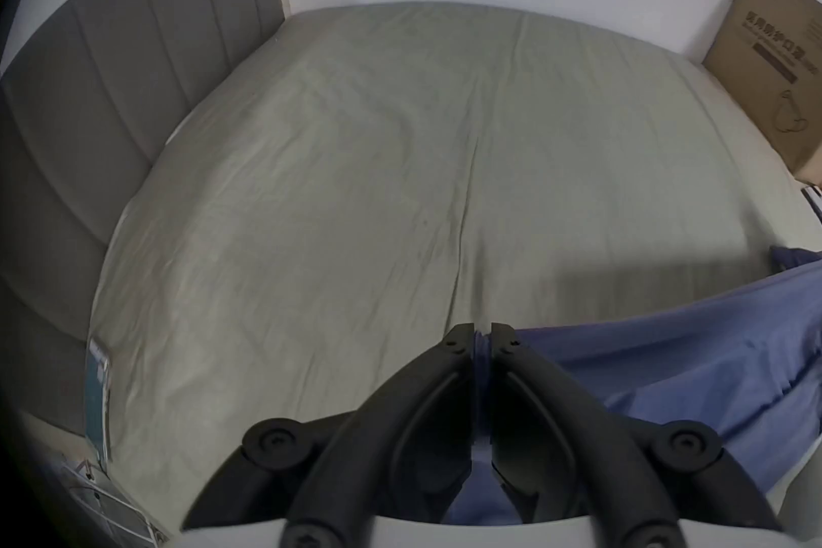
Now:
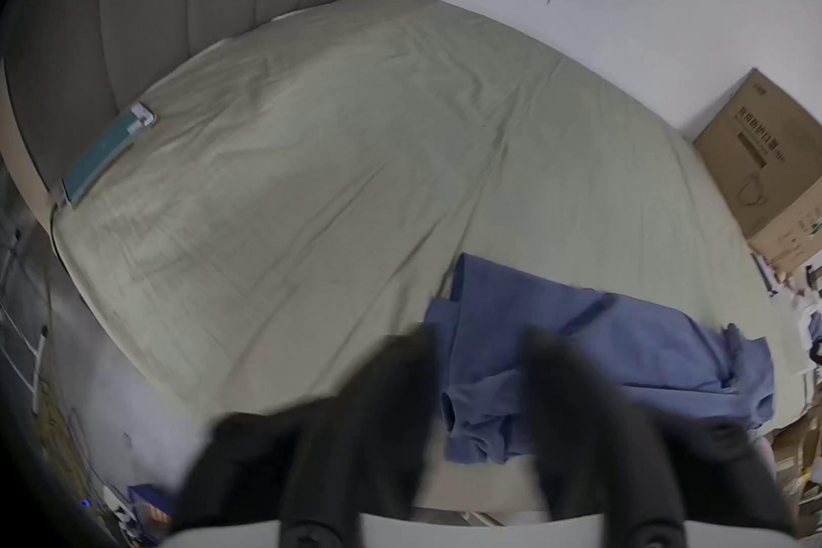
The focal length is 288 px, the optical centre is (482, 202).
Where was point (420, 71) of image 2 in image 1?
[321, 153]
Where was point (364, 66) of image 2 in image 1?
[252, 186]
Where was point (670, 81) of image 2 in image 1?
[659, 2]
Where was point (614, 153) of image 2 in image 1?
[627, 150]
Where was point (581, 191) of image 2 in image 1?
[592, 268]
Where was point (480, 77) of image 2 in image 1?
[410, 114]
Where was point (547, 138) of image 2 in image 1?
[526, 185]
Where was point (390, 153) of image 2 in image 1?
[305, 349]
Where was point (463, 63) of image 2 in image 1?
[383, 100]
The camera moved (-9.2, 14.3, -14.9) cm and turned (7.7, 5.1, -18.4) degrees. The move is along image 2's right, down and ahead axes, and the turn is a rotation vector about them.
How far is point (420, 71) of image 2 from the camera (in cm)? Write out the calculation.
In image 1: (321, 153)
Lens distortion: too large to triangulate
Depth by eye ≈ 45.0 cm
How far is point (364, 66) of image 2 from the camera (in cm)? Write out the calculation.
In image 1: (252, 186)
Lens distortion: too large to triangulate
Depth by eye ≈ 39.9 cm
